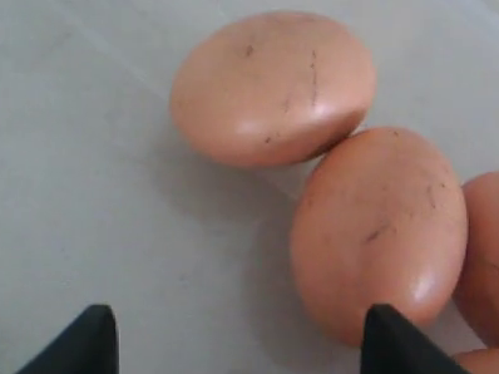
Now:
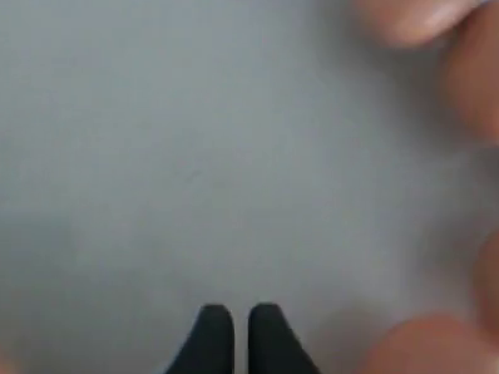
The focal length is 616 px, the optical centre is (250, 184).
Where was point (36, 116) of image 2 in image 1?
out of view
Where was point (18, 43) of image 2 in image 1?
out of view
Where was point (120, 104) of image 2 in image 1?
out of view
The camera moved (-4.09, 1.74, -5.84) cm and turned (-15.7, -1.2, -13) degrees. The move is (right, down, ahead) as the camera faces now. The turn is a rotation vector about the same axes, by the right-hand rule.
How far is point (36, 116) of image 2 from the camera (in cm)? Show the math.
Same point in image 1: out of view, so can't triangulate
Depth by eye ≈ 19.8 cm
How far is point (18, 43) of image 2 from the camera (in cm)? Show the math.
Same point in image 1: out of view, so can't triangulate
Depth by eye ≈ 20.1 cm
